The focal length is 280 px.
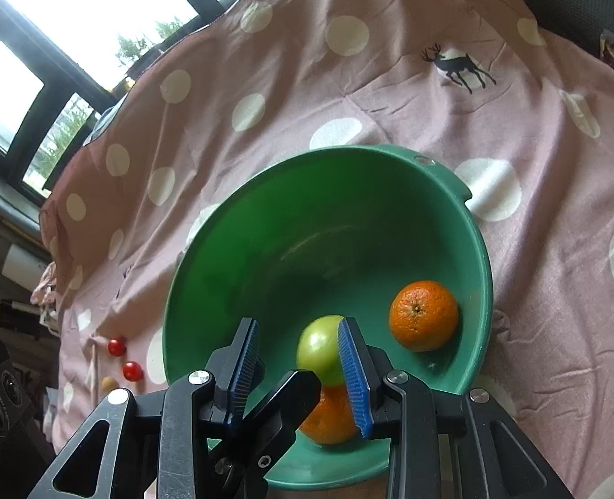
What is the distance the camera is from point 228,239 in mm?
222

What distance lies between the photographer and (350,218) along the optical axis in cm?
21.7

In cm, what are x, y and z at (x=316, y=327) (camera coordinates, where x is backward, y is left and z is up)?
(-14.4, -0.5, -4.1)

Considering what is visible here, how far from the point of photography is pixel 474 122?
233mm

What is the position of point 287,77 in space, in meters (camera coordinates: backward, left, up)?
(-0.378, 0.029, 0.271)

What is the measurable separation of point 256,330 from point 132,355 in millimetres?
326

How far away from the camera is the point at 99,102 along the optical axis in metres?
0.803

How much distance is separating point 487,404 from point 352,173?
0.160 m

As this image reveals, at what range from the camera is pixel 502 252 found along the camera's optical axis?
0.163m

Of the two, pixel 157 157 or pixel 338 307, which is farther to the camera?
pixel 157 157

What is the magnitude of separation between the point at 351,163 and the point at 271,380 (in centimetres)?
17.2

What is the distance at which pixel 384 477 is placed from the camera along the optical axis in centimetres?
12.8

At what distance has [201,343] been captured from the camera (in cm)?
19.6

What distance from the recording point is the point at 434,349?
0.480ft

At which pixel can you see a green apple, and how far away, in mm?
[318, 348], 136 mm

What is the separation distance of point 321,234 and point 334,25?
0.338 meters

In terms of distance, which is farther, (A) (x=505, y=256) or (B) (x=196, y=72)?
(B) (x=196, y=72)

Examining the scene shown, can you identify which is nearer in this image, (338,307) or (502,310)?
(502,310)
